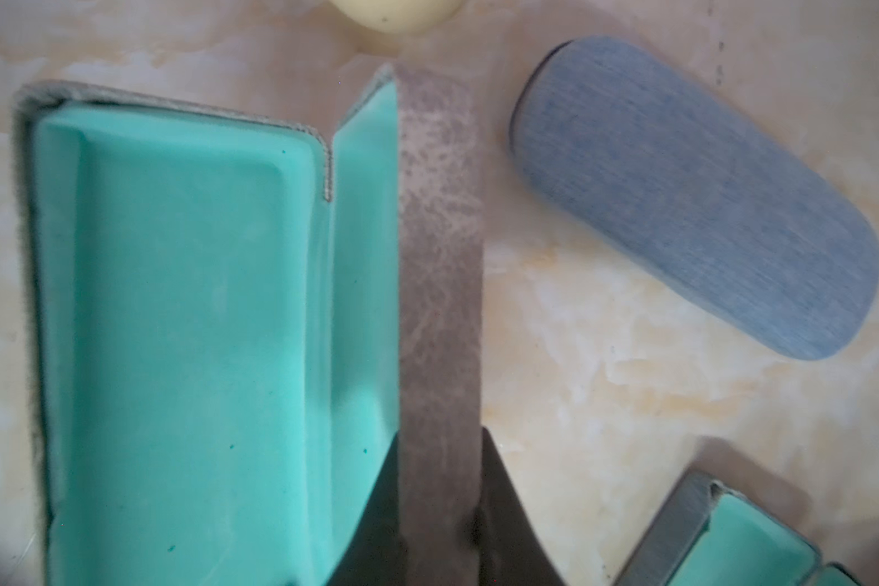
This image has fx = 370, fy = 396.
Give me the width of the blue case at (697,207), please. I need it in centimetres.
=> roughly 6.6 centimetres
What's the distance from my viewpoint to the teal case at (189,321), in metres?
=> That's 0.100 metres.
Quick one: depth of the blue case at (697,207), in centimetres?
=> The blue case at (697,207) sits about 13.9 centimetres away.
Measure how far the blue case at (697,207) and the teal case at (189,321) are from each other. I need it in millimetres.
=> Somewhere around 171 millimetres.
